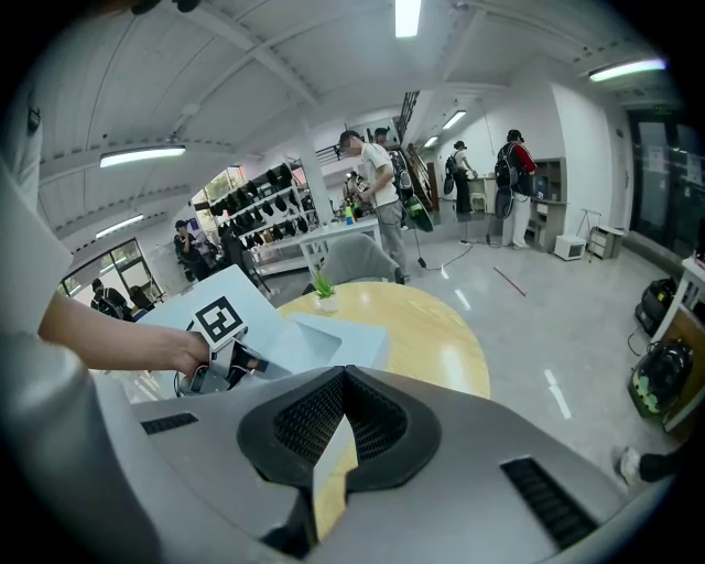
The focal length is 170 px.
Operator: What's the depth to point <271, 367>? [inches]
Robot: Approximately 10.0 inches.
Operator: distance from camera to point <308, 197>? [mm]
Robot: Somewhere near 2694 millimeters.
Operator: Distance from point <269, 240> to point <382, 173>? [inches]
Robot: About 101.7 inches.
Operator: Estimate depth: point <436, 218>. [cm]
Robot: 303.1 centimeters from the camera.
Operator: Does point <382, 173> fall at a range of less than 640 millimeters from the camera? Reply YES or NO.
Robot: NO.
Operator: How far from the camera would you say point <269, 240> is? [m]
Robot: It's about 3.041 meters away.
